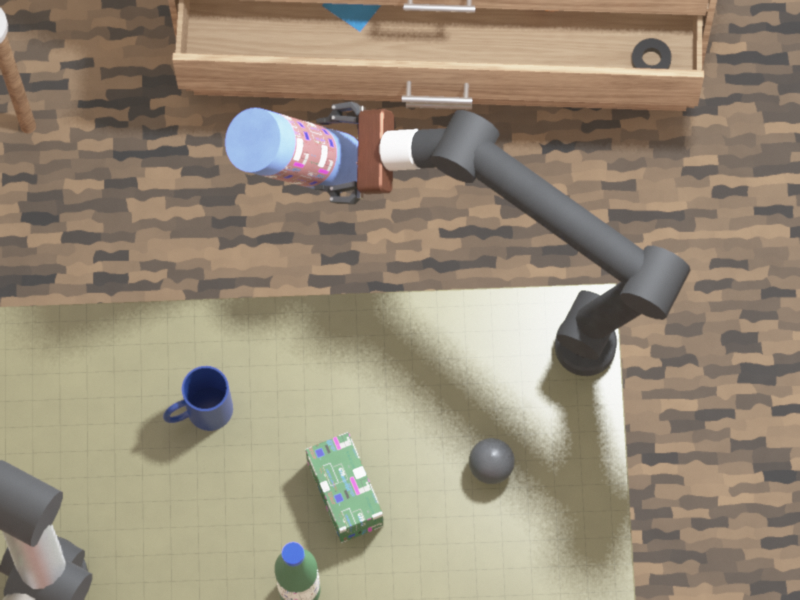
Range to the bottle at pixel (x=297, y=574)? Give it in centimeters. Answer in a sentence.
I'd say 446 centimeters.
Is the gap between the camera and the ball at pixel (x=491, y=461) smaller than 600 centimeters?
Yes.
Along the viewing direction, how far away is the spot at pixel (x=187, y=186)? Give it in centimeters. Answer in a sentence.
I'd say 571 centimeters.
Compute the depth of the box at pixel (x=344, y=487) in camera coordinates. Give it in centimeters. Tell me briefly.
Estimated at 460 centimeters.
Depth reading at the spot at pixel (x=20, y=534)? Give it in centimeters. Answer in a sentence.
I'd say 422 centimeters.
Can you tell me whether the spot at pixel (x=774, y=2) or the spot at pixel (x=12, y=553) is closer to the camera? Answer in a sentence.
The spot at pixel (x=12, y=553) is nearer.
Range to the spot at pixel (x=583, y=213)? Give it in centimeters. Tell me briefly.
Maybe 435 centimeters.
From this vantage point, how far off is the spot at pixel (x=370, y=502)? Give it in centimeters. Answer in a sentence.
The spot at pixel (x=370, y=502) sits about 459 centimeters away.
